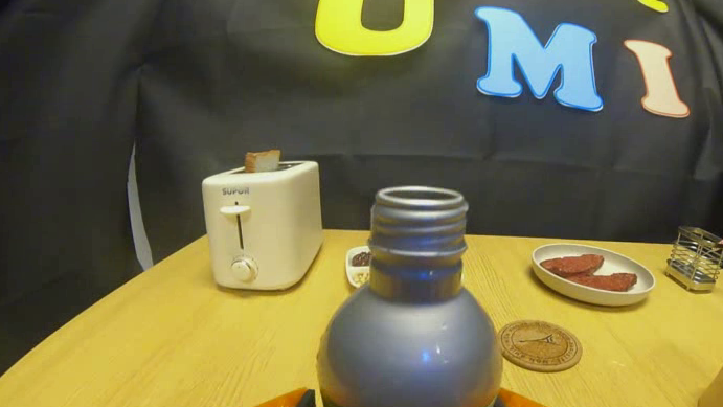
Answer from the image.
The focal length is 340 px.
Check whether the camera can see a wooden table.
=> yes
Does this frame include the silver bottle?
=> yes
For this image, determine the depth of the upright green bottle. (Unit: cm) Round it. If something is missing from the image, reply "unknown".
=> unknown
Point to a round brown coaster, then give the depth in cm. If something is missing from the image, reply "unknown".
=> 539,345, 28 cm
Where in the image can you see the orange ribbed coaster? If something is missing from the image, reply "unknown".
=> unknown
